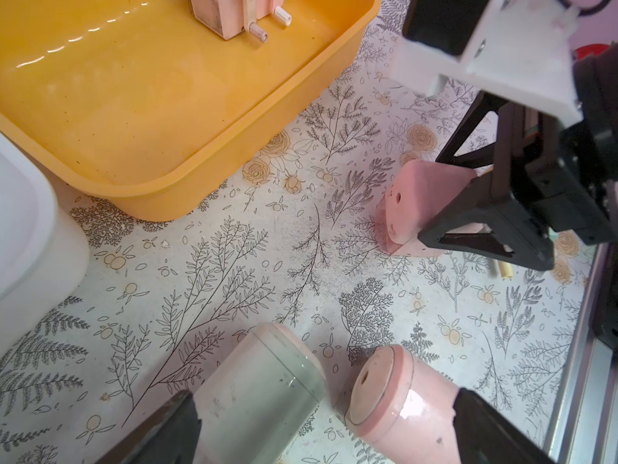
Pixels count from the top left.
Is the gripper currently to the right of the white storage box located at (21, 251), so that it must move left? yes
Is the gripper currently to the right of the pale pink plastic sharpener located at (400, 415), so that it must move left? no
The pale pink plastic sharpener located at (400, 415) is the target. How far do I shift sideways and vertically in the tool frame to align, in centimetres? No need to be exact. right 4 centimetres, then down 5 centimetres
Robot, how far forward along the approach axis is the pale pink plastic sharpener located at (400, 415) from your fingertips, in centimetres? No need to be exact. 2 centimetres
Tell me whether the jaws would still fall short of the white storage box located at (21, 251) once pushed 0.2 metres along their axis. no
